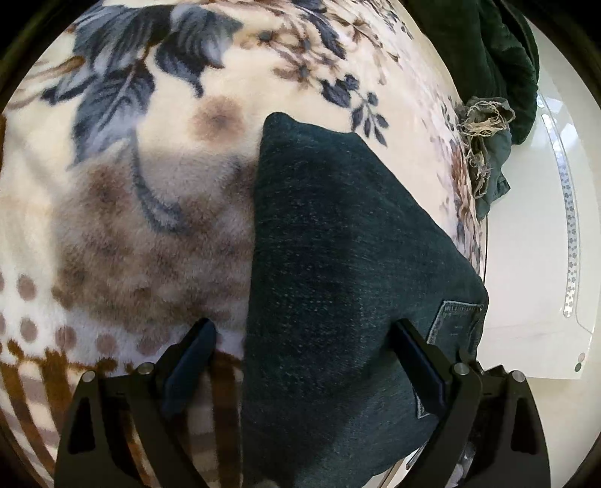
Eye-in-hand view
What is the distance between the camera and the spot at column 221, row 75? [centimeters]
Approximately 8.4 centimeters.
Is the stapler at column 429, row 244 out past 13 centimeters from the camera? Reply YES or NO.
The camera can't see the stapler from here.
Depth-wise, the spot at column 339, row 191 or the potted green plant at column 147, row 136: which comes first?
I don't see any potted green plant in this image.
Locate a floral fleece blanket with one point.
column 150, row 188
